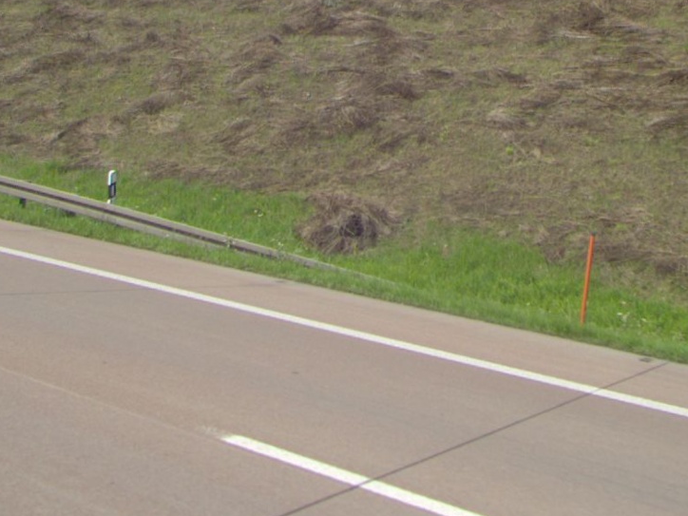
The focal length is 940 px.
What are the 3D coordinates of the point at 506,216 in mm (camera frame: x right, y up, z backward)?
(3017, 756, -17372)

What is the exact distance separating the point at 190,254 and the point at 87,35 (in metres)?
18.7

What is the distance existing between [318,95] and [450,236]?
7627 mm

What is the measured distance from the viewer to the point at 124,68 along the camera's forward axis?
27.6 meters

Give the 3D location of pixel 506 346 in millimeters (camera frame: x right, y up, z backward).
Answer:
(1709, -880, -9932)

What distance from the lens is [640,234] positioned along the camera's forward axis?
52.7 ft

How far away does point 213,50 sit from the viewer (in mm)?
27394

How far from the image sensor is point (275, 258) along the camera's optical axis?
1414 centimetres

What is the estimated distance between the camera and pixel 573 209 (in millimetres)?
17125

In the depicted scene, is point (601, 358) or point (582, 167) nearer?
point (601, 358)

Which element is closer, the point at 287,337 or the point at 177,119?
the point at 287,337

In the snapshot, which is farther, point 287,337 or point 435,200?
point 435,200

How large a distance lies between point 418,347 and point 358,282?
12.8 feet

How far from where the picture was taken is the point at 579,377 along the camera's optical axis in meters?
8.60

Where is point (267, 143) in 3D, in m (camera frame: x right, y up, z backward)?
(-1.78, 2.58, -21.73)

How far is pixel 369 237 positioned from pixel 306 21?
1226cm

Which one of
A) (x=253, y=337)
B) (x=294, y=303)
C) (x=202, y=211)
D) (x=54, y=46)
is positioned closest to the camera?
(x=253, y=337)

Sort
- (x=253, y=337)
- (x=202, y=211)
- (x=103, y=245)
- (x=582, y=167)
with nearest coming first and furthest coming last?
(x=253, y=337) → (x=103, y=245) → (x=582, y=167) → (x=202, y=211)

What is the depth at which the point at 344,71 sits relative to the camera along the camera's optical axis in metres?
24.1

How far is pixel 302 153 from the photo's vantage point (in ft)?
68.9

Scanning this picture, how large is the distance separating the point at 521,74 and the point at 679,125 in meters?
4.41

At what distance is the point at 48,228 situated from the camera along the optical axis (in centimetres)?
1603

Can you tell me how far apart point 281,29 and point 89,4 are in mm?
9972
